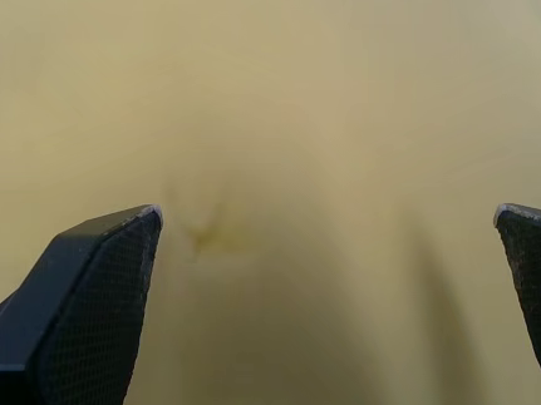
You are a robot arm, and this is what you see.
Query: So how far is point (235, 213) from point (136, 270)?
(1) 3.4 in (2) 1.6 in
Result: (2)
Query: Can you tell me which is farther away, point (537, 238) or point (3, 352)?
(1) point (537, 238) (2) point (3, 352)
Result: (1)
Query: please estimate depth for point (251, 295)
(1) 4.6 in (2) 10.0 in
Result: (1)
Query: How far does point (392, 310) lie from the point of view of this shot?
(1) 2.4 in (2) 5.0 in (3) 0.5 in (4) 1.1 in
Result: (2)
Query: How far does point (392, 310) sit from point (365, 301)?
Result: 0.3 in
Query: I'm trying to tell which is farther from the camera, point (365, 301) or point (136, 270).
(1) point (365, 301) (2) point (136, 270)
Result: (1)
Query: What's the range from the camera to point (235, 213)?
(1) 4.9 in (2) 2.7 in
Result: (1)
